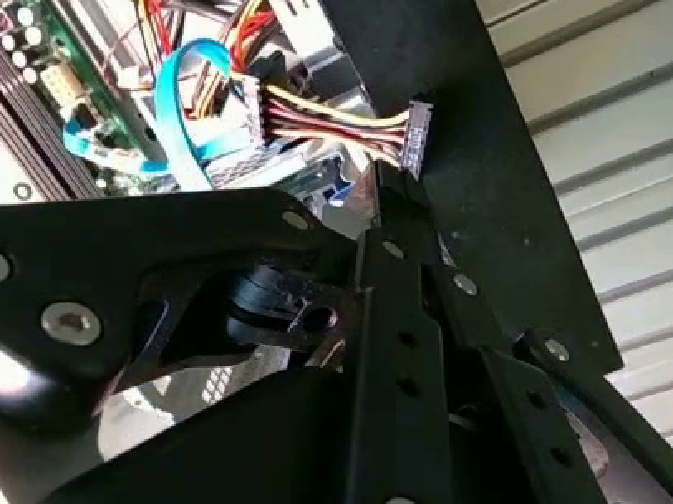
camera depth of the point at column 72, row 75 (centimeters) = 34.8
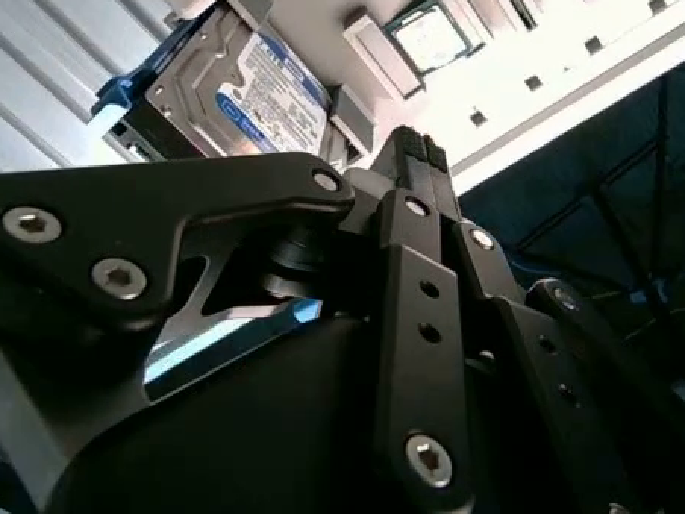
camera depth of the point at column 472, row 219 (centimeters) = 138.0
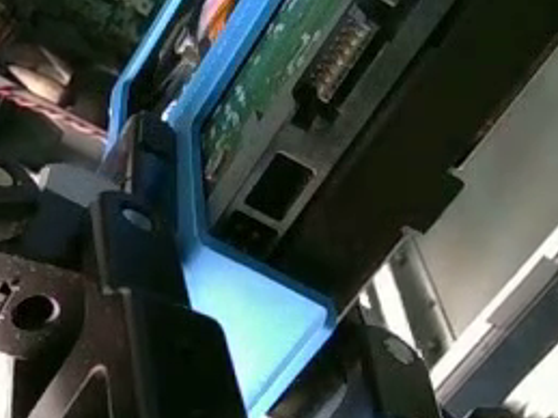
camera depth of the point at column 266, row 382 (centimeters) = 13.7
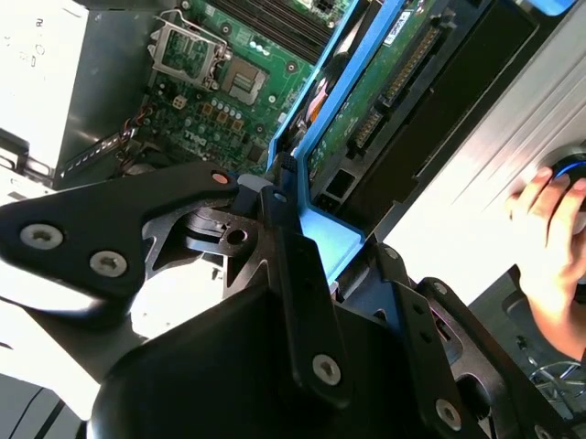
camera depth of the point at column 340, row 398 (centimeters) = 6.2
